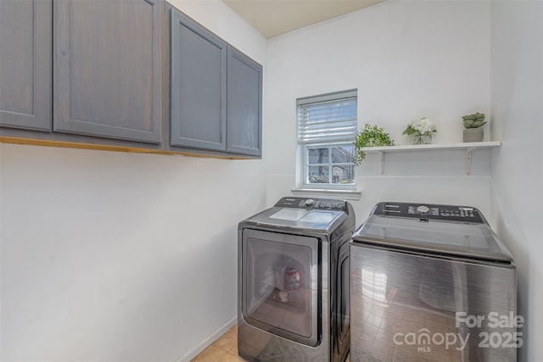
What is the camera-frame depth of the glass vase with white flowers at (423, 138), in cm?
195.9
